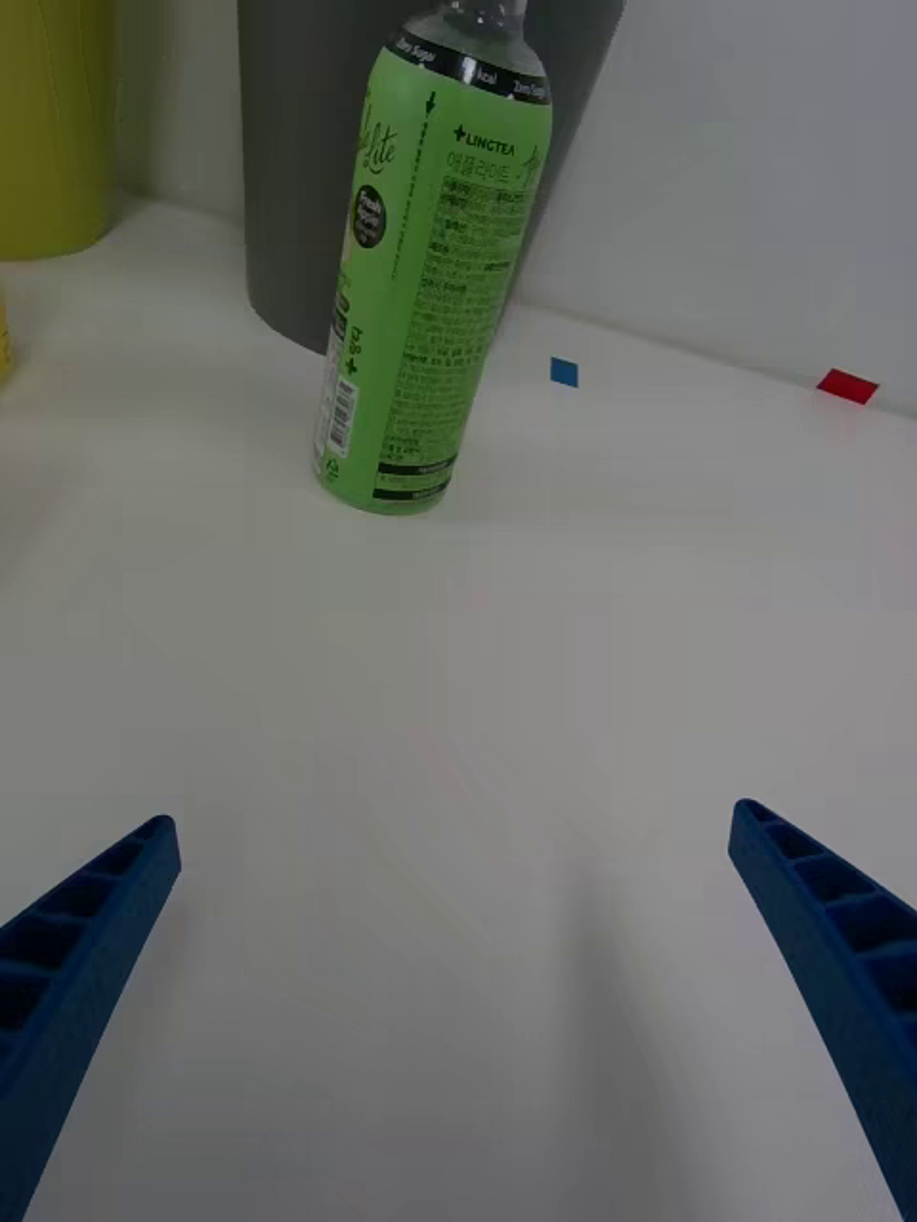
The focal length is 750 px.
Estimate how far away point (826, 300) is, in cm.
55.2
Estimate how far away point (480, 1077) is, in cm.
17.9
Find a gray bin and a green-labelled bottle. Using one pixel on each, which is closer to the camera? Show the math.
Gray bin: pixel (306, 153), depth ≈ 35.9 cm
Green-labelled bottle: pixel (430, 266), depth ≈ 25.4 cm
Depths: 25.4 < 35.9
Closer: green-labelled bottle
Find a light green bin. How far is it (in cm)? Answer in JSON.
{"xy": [54, 126], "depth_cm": 38.8}
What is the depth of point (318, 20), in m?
0.318
